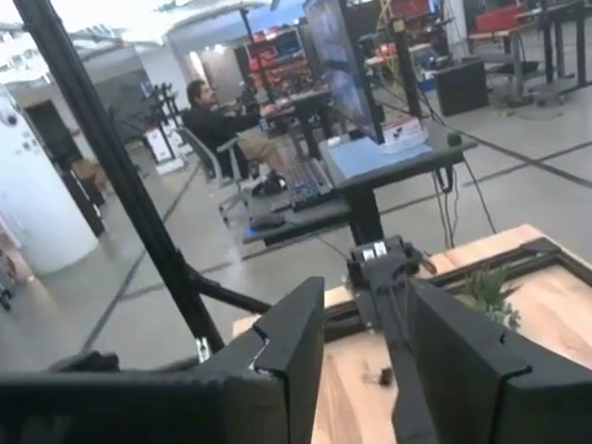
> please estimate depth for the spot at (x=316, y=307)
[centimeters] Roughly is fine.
It's about 9 centimeters away.
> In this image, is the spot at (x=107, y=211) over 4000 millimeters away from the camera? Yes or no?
Yes.
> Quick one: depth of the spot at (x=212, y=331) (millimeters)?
Approximately 788 millimeters.
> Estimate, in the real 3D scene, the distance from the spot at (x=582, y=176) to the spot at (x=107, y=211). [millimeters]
approx 5639 millimeters
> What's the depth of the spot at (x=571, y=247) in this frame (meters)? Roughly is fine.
2.18 meters or so.
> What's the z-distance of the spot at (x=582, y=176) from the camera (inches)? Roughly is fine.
About 110 inches.
